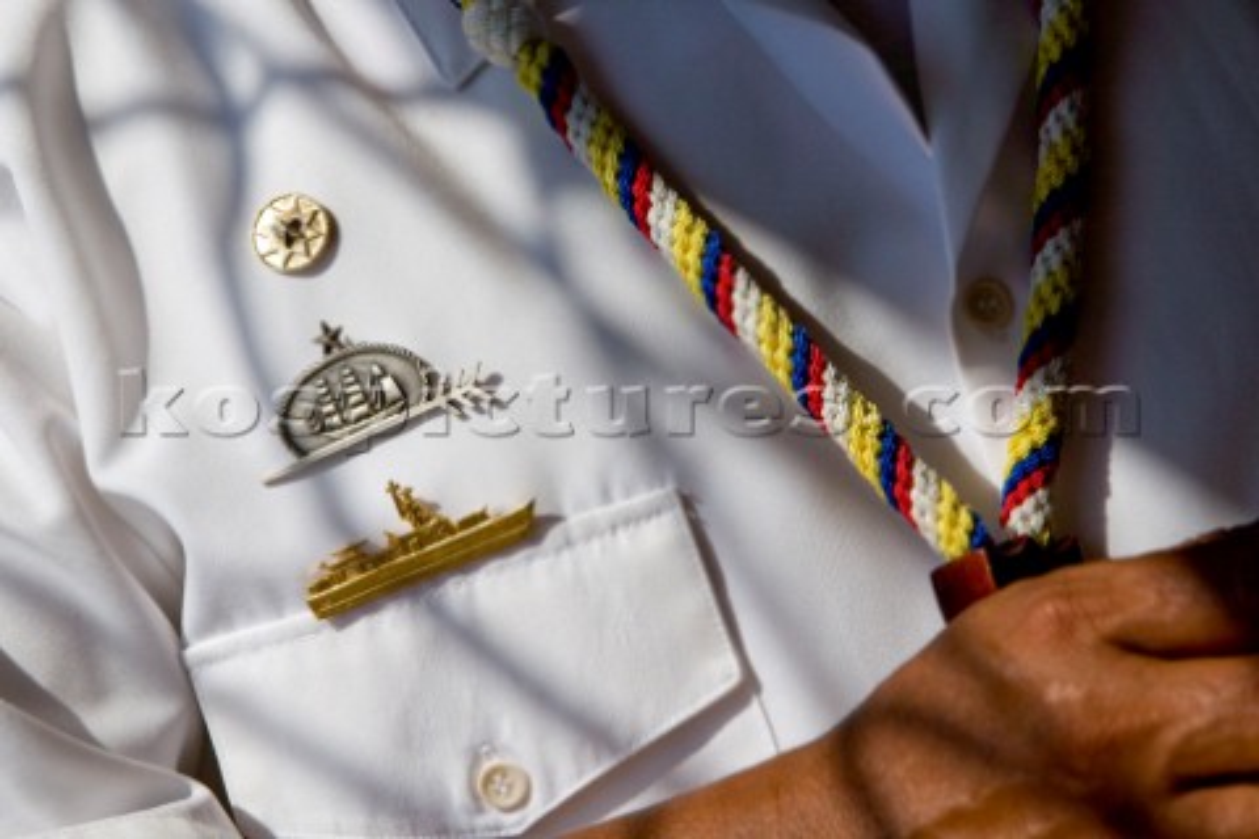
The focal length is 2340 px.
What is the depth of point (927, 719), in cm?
45.5
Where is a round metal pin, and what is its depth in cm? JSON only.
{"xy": [295, 234], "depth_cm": 50.4}
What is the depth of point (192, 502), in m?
0.500
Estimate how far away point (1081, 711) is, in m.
0.441
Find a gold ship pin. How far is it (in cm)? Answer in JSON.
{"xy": [410, 554], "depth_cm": 50.0}
